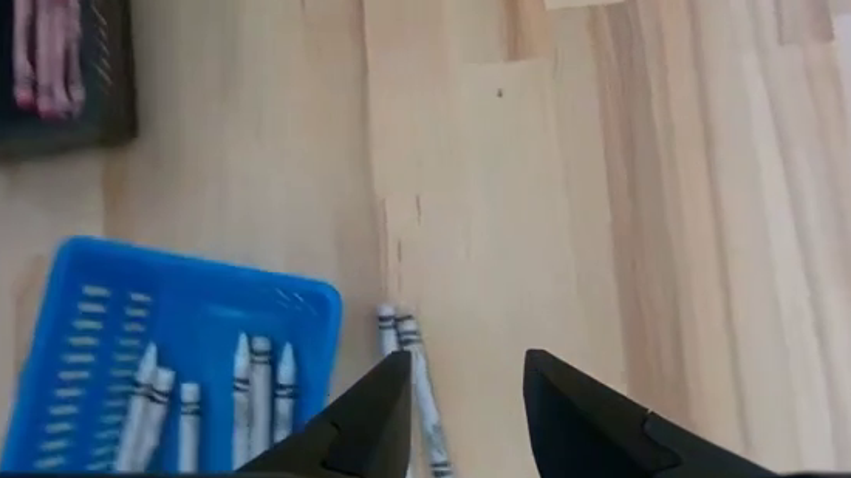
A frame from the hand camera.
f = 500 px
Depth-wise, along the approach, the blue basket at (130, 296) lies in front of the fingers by 4.2 in.
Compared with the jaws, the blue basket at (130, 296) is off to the left.
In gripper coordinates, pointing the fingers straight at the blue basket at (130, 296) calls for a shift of 5.5 in left and 1.1 in down.
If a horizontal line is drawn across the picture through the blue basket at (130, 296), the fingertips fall below it.
